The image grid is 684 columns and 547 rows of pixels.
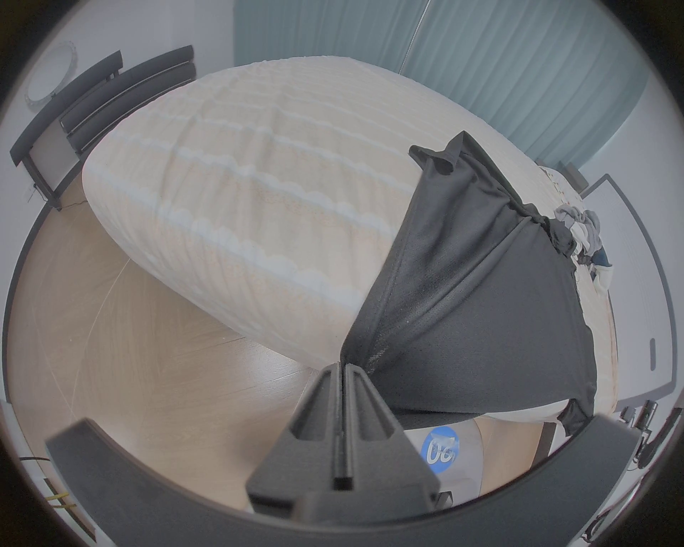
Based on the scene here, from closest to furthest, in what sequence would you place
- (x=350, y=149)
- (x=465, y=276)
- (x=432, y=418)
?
1. (x=432, y=418)
2. (x=465, y=276)
3. (x=350, y=149)

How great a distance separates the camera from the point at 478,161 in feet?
0.779

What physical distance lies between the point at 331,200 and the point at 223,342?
49.3cm

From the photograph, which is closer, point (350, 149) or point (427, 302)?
point (427, 302)

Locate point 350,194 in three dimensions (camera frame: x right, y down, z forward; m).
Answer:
(0.009, -0.079, 0.178)

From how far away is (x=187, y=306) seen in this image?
44.8cm

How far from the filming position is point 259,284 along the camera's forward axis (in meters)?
0.135

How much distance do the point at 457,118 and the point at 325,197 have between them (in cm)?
73.3

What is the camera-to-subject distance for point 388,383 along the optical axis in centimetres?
12.3

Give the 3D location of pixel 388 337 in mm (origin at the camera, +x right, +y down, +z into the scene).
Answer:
(35, 47, 129)

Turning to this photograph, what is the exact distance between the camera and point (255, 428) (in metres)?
0.376

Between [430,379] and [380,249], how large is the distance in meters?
0.119

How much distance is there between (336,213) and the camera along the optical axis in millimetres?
165

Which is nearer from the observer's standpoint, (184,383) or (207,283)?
(207,283)

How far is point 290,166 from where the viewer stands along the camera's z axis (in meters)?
0.177

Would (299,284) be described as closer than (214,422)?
Yes

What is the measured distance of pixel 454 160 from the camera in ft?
0.682

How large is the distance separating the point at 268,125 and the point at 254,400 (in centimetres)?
59.6

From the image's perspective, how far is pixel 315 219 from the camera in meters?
0.158

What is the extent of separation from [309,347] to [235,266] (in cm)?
9.0

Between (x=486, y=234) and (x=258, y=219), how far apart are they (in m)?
0.255

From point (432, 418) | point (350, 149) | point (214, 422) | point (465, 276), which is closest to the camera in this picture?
point (432, 418)

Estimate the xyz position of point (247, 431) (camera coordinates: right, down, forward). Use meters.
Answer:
(-0.253, 0.429, 0.366)
